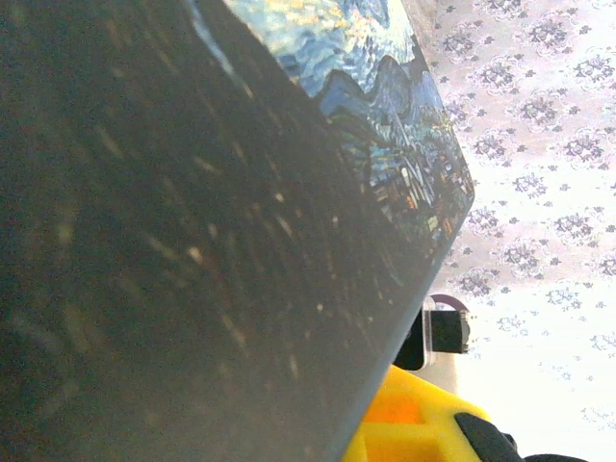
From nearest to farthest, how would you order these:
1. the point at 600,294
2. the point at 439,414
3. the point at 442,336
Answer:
the point at 439,414 → the point at 442,336 → the point at 600,294

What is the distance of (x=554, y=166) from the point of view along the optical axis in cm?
58.3

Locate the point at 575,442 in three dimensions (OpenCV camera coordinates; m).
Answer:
(0.412, 0.331, 0.586)

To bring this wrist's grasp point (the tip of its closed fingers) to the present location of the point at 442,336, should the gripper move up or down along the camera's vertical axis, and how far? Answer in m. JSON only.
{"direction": "down", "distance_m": 0.022}

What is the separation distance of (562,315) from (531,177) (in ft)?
0.729

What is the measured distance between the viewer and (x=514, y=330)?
61.9 centimetres

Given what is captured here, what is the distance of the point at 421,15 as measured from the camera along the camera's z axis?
0.507 meters

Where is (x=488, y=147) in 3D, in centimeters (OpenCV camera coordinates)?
(29.2, -13.9, 62.4)

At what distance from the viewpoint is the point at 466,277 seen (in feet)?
2.130

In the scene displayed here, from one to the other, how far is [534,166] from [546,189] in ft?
0.129

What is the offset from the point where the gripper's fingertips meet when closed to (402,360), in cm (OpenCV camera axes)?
(4.8, 3.6, 11.5)

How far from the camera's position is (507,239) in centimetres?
61.8

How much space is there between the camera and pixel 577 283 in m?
0.577

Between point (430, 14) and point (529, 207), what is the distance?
1.101 feet

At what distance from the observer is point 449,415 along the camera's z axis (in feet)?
0.201

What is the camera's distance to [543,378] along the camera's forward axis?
603mm

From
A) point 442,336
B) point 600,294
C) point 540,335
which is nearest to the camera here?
point 442,336

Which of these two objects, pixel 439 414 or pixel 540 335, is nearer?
pixel 439 414

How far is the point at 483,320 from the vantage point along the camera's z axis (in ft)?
2.098

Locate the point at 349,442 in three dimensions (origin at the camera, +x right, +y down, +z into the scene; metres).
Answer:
(0.005, 0.030, 0.054)

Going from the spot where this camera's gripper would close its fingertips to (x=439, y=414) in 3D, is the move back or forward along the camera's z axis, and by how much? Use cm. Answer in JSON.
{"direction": "back", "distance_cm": 3.1}

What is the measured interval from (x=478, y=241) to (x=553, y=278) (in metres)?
0.124

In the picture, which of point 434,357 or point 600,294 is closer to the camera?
point 434,357

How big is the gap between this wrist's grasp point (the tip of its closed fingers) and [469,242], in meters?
0.613

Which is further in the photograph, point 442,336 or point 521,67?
point 521,67

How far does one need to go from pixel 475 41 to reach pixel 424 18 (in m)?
0.146

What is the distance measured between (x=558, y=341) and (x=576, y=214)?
20.1cm
